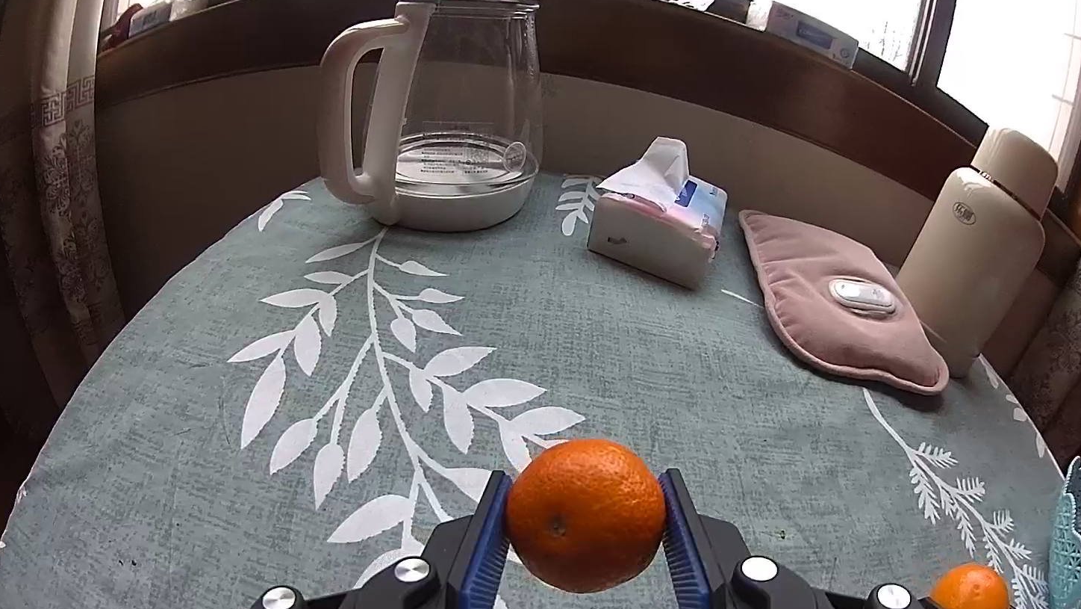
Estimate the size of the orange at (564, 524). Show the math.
Physical size ≈ 3.8 cm
Edges: (514, 547), (658, 483)
Size in pixels = √((658 − 514)² + (547 − 483)²) = 158 px
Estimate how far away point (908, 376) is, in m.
0.279
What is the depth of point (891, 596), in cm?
6.2
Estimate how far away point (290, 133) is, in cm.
44.4
